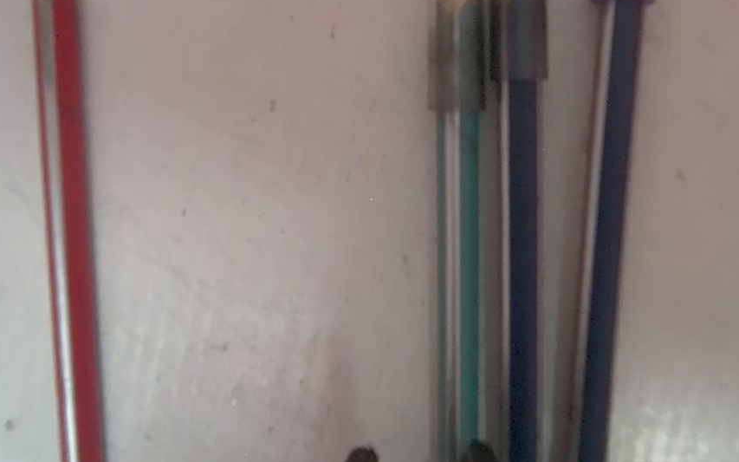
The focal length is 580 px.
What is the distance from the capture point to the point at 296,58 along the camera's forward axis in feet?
0.346

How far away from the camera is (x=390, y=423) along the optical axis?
0.115 meters

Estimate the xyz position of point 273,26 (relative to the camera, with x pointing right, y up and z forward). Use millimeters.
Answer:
(-17, 35, 105)

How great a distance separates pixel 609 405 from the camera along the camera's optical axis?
0.104 m

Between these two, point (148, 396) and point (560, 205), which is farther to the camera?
point (148, 396)

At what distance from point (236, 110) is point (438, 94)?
0.038 m

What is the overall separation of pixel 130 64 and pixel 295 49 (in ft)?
0.106

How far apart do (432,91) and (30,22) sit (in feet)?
0.256

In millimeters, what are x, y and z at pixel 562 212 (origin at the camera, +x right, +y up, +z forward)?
(35, 3, 101)

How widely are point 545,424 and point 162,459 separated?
7.5 centimetres

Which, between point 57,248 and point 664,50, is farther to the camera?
point 57,248

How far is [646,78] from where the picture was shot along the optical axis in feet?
0.308

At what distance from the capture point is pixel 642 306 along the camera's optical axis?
102 millimetres

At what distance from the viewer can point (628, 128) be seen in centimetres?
9.4

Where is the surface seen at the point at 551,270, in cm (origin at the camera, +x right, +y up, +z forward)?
(3.3, -0.6, 10.4)

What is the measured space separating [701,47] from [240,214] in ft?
0.286

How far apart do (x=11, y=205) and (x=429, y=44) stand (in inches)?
3.44

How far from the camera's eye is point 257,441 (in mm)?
122

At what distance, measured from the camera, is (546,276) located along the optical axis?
4.10 inches

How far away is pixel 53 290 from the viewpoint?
122mm
